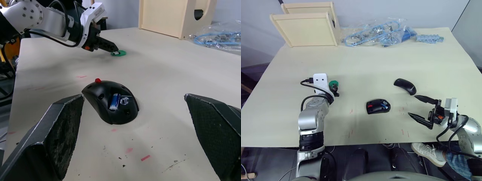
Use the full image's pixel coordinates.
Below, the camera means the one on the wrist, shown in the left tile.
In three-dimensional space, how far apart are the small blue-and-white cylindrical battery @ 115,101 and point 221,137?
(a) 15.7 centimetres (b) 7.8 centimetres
(a)

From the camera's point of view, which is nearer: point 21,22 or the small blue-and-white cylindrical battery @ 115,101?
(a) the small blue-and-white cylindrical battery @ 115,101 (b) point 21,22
(a)

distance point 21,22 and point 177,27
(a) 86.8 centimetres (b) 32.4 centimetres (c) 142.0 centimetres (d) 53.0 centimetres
(d)

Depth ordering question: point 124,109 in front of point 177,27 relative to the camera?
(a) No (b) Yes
(b)

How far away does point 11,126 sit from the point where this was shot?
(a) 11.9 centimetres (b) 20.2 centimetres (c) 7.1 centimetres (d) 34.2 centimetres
(b)

